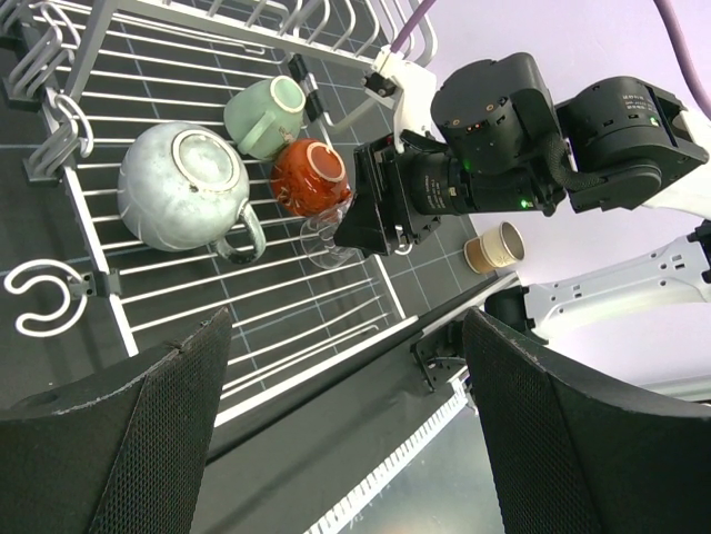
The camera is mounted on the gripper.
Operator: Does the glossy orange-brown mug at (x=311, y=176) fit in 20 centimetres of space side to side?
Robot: yes
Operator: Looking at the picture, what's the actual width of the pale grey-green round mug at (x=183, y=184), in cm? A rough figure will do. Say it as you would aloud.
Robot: ten centimetres
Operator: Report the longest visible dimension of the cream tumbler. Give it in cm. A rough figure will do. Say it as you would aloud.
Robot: eleven centimetres
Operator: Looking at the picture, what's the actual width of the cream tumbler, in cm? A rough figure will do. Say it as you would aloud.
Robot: seven centimetres
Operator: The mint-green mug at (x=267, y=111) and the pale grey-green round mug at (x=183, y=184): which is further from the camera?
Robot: the mint-green mug
